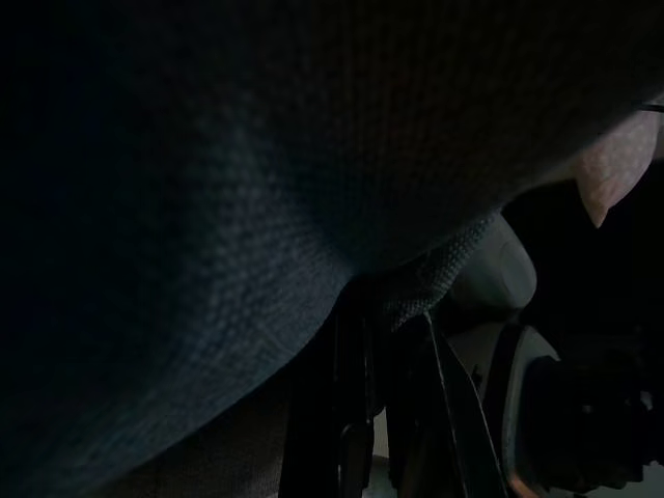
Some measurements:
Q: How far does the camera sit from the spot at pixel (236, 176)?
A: Estimated at 6.2 centimeters.
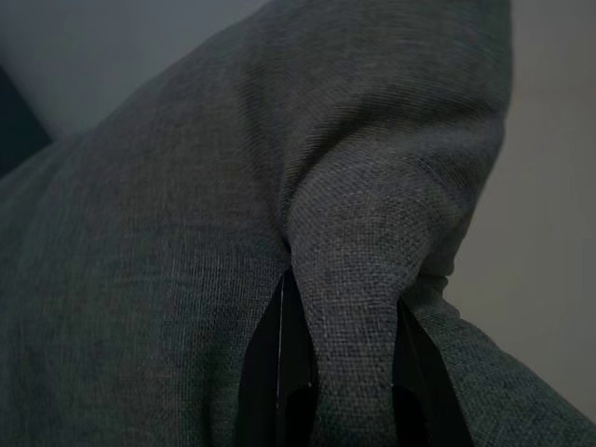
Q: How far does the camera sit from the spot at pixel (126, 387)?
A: Estimated at 9.3 centimeters.
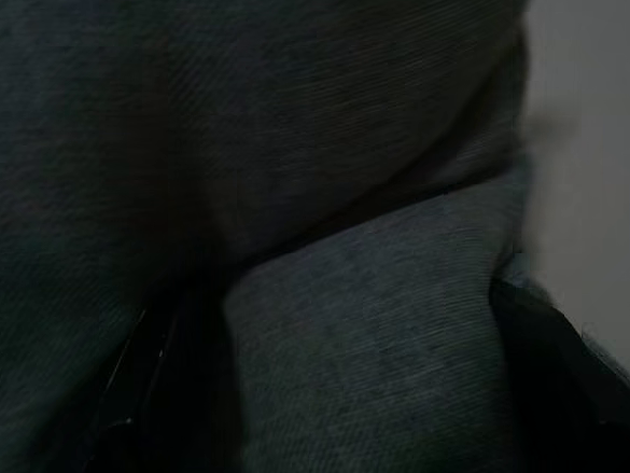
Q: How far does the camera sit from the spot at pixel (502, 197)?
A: Estimated at 10.1 centimeters.
